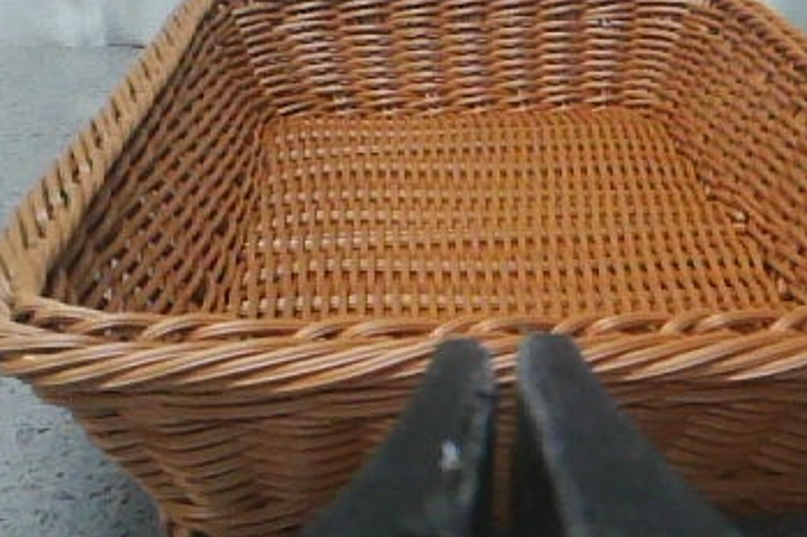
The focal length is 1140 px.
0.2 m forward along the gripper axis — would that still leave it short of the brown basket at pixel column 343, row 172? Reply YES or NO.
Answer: YES
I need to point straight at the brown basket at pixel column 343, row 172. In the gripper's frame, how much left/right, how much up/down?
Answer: 0.057 m left, 0.093 m down
